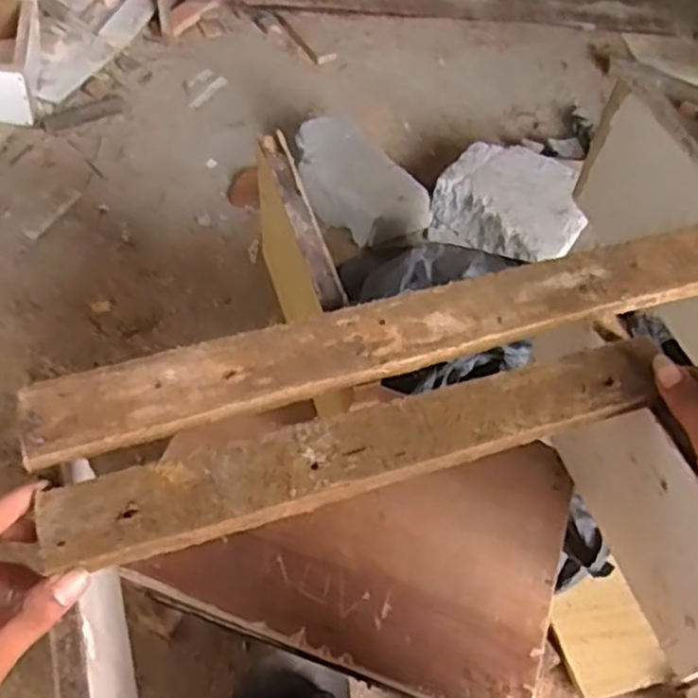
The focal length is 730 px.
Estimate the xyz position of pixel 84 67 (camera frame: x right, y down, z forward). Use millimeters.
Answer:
(-414, -441, 1152)

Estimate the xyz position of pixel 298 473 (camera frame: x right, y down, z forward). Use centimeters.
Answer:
(-2.8, 6.9, 40.6)

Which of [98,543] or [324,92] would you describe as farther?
[324,92]

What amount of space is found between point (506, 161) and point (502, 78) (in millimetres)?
279

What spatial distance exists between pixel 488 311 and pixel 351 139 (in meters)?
0.591

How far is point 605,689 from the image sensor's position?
0.705 metres

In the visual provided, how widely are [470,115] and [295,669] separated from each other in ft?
2.836

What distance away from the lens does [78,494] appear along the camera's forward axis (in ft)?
1.282

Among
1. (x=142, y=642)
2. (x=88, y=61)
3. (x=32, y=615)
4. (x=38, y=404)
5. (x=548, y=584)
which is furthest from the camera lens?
(x=88, y=61)

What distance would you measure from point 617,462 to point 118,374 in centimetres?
34.2

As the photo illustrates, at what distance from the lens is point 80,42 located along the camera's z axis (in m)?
1.181

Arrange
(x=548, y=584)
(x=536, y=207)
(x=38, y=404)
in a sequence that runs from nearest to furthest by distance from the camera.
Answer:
1. (x=38, y=404)
2. (x=548, y=584)
3. (x=536, y=207)

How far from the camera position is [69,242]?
96.9 cm

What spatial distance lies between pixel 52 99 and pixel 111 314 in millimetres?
407

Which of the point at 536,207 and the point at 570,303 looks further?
the point at 536,207

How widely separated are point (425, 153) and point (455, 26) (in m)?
0.325

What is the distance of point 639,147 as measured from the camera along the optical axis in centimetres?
66.5

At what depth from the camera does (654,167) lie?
0.653 m

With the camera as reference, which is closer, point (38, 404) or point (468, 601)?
point (38, 404)

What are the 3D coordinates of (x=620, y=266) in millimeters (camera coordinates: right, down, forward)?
(191, -58, 516)

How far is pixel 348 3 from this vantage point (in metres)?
1.269

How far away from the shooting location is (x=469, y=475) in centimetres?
58.6

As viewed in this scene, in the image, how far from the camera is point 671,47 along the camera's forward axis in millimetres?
1311
